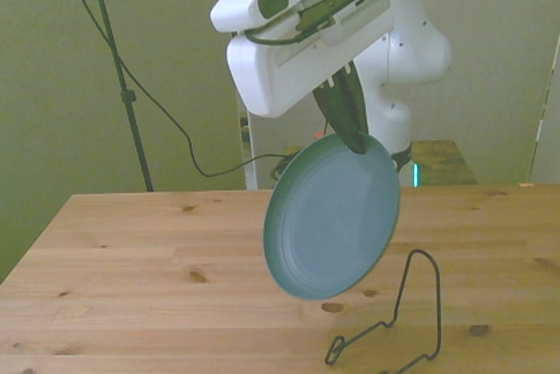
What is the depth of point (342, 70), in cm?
54.1
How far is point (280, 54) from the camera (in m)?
0.481
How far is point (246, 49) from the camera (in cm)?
45.5
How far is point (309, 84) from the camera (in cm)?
50.8
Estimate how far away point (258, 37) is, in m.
0.450
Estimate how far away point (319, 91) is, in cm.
53.3
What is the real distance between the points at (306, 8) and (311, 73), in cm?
5.7
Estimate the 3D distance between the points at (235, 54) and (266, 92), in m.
0.042
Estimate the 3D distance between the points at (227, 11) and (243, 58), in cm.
4.1
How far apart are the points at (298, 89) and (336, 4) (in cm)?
9.4
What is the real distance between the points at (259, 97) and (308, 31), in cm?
8.3
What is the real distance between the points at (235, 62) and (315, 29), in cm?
8.7
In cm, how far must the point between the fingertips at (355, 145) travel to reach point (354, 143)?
1.6
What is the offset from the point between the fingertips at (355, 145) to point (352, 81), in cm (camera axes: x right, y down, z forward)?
-0.6, -6.0, -3.8
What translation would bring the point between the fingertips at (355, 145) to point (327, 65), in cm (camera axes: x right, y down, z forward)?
-3.5, -6.6, -7.5
